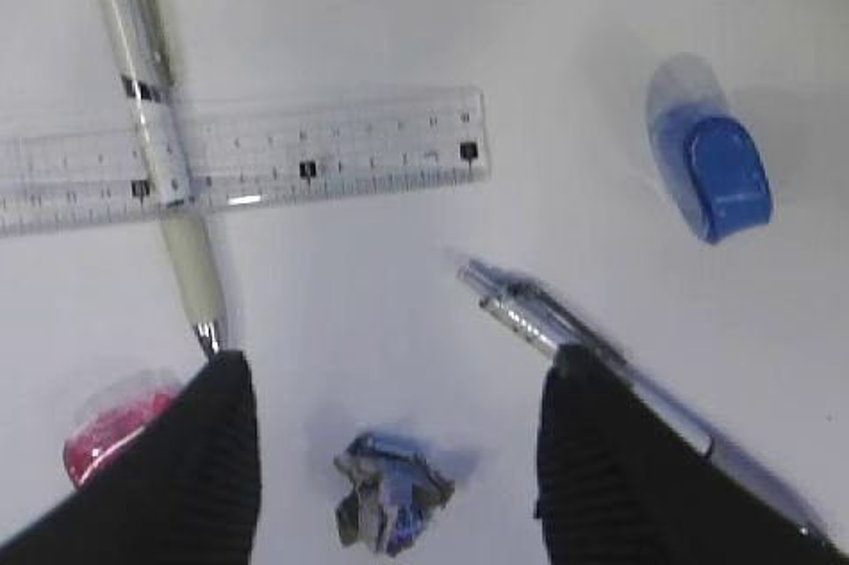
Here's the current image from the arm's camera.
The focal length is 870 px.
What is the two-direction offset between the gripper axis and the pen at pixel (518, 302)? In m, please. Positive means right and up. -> [0.041, -0.070]
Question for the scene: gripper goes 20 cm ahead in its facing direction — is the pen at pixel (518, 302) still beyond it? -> nope
